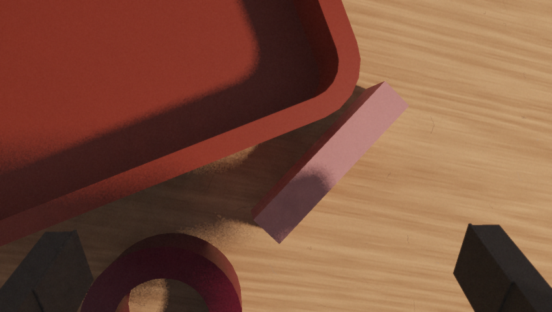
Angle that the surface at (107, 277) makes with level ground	0 degrees
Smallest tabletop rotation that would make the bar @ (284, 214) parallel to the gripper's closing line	45 degrees
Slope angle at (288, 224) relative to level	0 degrees
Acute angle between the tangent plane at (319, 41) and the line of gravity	0 degrees
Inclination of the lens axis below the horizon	83 degrees
